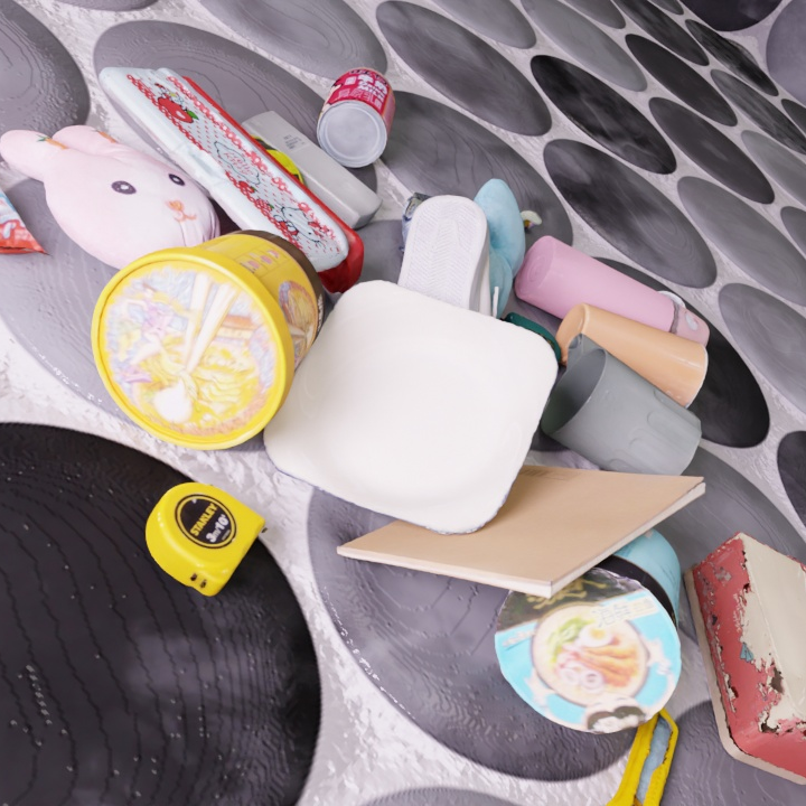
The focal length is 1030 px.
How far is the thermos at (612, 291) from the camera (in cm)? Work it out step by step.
Edge pixels: (524, 260), (704, 345)
Real size across the line of sight ≈ 19.5 cm
Apparent size = √((704 − 524)² + (345 − 260)²) = 199 px
Depth = focal length × real size ÷ apparent size = 1030 × 19.5 ÷ 199 = 100.9 cm
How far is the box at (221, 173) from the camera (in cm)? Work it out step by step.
Edge pixels: (116, 67), (351, 287)
Real size across the line of sight ≈ 23.4 cm
Apparent size = √((351 − 116)² + (287 − 67)²) = 322 px
Depth = focal length × real size ÷ apparent size = 1030 × 23.4 ÷ 322 = 74.9 cm
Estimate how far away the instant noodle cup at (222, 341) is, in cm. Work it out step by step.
Edge pixels: (91, 322), (322, 322)
Real size across the line of sight ≈ 14.1 cm
Apparent size = 322 − 91 = 231 px
Depth = focal length × real size ÷ apparent size = 1030 × 14.1 ÷ 231 = 62.9 cm
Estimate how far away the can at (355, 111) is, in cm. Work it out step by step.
Edge pixels: (357, 67), (357, 168)
Real size across the line of sight ≈ 9.6 cm
Apparent size = 168 − 67 = 101 px
Depth = focal length × real size ÷ apparent size = 1030 × 9.6 ÷ 101 = 97.9 cm
